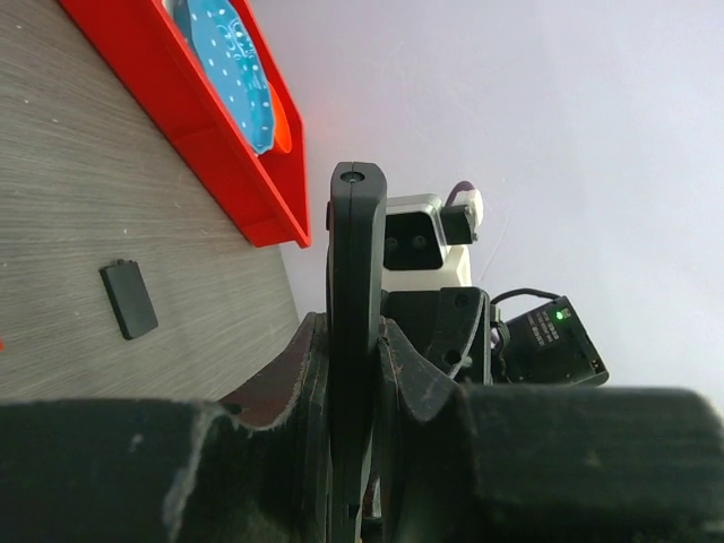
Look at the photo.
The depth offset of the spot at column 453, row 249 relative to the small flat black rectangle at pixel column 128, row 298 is -6.5 centimetres.
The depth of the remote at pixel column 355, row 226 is 9.5 centimetres.
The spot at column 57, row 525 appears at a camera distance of 2.8 centimetres.
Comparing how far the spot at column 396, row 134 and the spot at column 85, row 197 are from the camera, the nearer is the spot at column 85, row 197.
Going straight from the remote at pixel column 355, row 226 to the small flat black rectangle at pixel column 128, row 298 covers 29.6 centimetres.
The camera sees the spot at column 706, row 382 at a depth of 70.5 centimetres.
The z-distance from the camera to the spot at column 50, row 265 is 27.6 centimetres.
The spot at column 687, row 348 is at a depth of 70.4 centimetres.
